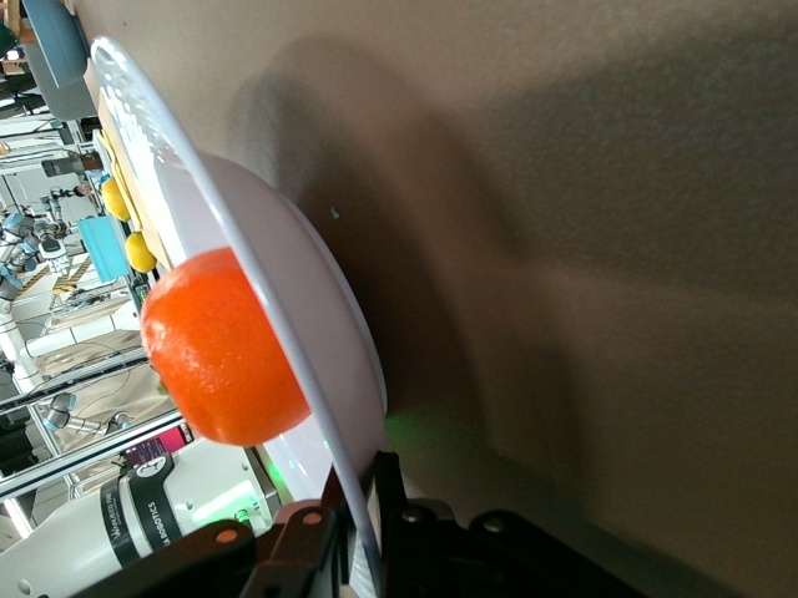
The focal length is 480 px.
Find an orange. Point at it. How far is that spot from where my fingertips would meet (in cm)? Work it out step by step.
Where the fingertips would meet: pixel (370, 476), depth: about 16.4 cm
Orange: pixel (212, 345), depth: about 13.6 cm
Ahead = object depth - fingertip depth = 13.6 - 16.4 = -2.8 cm
Right of the fingertips: about -4.3 cm
Down from the fingertips: about -4.7 cm
Distance = sqrt(ahead^2 + right^2 + down^2) = sqrt((-2.8)^2 + (-4.3)^2 + (-4.7)^2) = 7.0 cm
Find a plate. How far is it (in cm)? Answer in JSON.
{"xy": [339, 380], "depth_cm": 11.8}
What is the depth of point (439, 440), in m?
0.157
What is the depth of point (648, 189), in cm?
7.0
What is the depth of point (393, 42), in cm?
10.9
